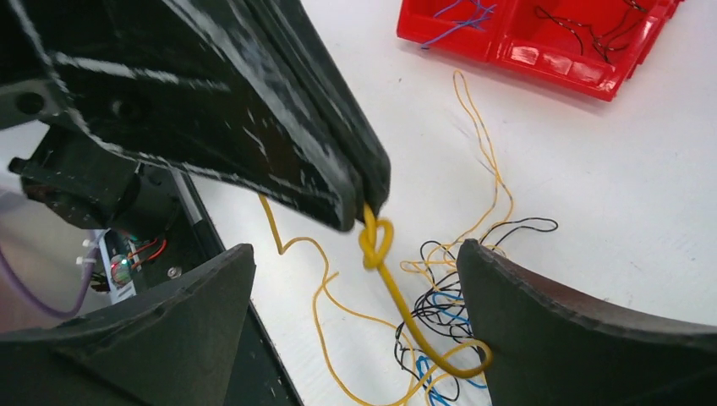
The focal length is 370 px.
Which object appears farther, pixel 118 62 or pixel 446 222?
pixel 446 222

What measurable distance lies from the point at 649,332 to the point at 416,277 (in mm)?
263

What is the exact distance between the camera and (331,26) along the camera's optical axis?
1.712 ft

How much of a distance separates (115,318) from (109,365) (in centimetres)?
1.5

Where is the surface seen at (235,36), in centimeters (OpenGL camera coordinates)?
(-2.3, 3.1, -6.7)

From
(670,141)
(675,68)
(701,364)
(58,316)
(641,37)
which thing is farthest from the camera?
(58,316)

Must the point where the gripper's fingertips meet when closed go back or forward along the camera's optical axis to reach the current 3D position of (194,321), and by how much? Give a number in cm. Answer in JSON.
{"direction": "back", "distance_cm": 5.5}

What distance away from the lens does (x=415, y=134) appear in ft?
1.28

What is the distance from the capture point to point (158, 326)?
7.8 centimetres

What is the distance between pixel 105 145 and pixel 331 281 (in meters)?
0.26

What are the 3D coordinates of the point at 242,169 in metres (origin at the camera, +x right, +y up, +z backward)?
(-0.028, 0.009, -0.087)

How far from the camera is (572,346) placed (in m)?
0.07

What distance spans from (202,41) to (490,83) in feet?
1.25

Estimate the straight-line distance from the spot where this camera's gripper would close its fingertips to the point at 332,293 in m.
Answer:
0.19

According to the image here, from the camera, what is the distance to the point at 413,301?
0.31 meters

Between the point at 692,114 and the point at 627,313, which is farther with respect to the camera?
the point at 692,114

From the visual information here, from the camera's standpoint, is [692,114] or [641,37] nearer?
[641,37]

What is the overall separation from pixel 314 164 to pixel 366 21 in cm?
50.1

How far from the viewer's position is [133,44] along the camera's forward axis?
85mm

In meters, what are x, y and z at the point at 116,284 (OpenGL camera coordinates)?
(-0.265, -0.086, -0.395)

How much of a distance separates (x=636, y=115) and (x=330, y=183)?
1.234 feet

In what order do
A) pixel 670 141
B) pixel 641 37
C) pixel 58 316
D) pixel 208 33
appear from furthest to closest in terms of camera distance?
pixel 58 316 > pixel 670 141 > pixel 641 37 > pixel 208 33

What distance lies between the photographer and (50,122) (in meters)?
0.30

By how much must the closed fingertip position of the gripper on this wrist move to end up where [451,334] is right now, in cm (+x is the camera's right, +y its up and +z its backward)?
(7.4, -8.3, -13.5)

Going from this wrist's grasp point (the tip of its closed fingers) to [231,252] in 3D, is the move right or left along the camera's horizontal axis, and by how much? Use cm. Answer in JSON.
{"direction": "left", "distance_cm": 4.4}

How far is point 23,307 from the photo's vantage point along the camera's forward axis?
16.72 inches

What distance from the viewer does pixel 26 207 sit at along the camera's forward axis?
51.8 centimetres
